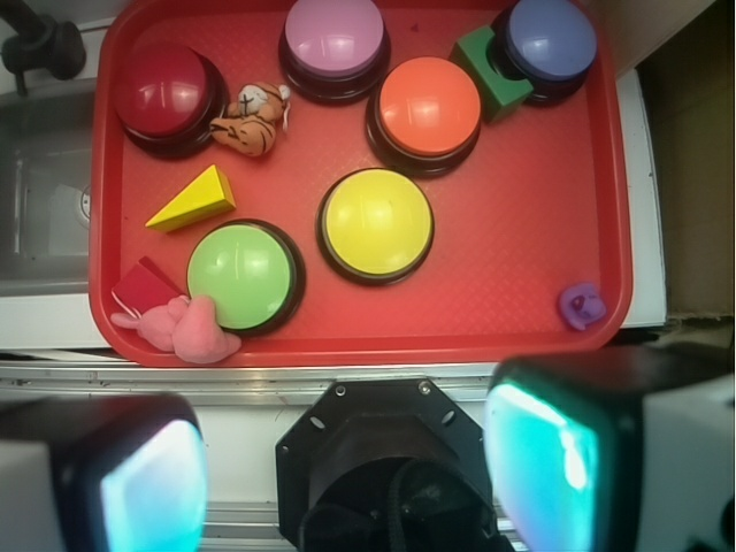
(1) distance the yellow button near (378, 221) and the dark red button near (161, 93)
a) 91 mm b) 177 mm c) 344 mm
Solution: b)
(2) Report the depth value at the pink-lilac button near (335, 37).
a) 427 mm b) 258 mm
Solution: b)
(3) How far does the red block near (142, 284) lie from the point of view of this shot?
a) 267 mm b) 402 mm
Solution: a)
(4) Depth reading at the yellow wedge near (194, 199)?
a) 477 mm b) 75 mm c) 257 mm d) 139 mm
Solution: c)
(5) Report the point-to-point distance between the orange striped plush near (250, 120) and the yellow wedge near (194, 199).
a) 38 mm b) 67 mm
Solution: b)
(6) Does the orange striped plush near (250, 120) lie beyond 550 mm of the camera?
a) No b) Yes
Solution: a)
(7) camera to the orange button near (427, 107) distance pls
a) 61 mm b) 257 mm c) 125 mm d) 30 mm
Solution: b)
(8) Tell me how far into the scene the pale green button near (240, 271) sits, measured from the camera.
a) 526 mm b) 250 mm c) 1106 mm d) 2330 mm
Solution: b)
